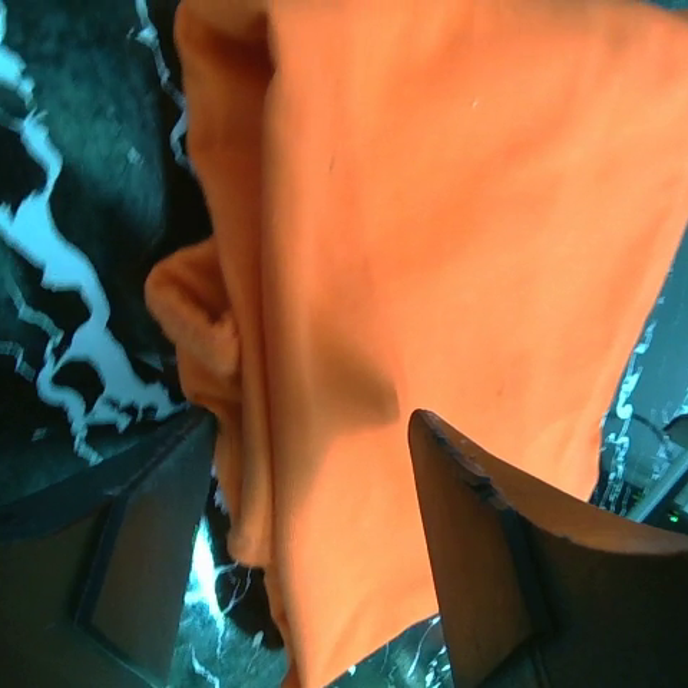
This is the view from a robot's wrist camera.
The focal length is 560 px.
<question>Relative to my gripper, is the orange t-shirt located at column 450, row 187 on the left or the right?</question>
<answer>Easy: right.</answer>
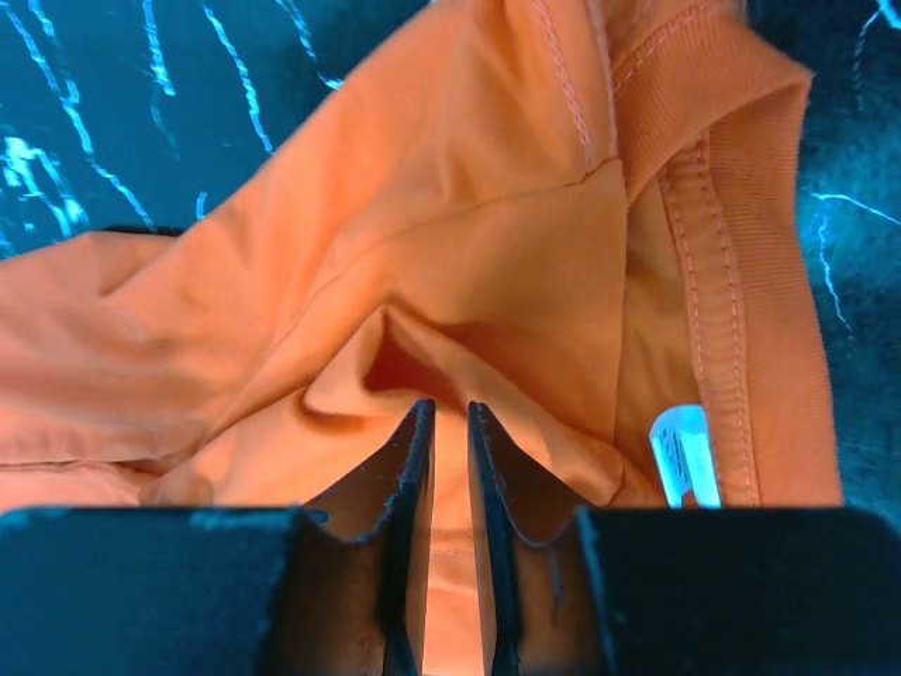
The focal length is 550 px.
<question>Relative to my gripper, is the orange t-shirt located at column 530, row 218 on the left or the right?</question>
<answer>Easy: right.</answer>
